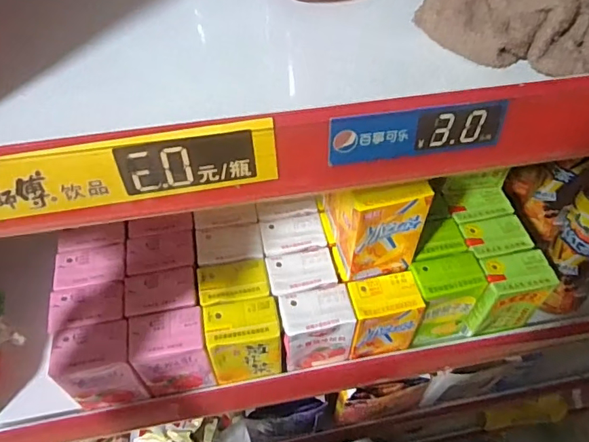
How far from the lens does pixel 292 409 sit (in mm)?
645

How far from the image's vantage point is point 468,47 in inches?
9.81

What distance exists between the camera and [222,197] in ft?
0.723

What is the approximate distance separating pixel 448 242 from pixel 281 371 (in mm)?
210

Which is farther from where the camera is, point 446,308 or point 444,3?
point 446,308

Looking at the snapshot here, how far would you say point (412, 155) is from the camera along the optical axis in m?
0.223

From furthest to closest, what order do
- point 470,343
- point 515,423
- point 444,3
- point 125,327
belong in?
point 515,423 → point 470,343 → point 125,327 → point 444,3

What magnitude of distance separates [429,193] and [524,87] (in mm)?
178

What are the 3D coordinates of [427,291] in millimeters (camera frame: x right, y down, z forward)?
(122, 65, 449)

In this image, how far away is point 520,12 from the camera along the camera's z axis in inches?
9.65

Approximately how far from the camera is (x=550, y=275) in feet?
1.502

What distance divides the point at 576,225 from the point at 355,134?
0.345 meters

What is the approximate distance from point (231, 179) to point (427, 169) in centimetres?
9.1

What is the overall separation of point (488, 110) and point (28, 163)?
0.629ft

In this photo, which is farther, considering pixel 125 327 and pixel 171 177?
pixel 125 327

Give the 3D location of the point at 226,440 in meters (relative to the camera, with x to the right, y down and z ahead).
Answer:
(-0.102, 0.331, 0.730)

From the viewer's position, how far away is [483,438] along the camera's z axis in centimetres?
122.6

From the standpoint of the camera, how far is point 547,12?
9.38 inches

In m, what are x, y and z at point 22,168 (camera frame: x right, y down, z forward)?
(-0.106, -0.021, 0.192)

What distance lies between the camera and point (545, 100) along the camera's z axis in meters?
0.220

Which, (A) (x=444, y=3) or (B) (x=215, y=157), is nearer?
(B) (x=215, y=157)

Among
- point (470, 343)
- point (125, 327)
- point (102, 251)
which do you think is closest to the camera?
point (125, 327)

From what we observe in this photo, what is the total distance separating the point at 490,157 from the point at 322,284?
25.2 centimetres
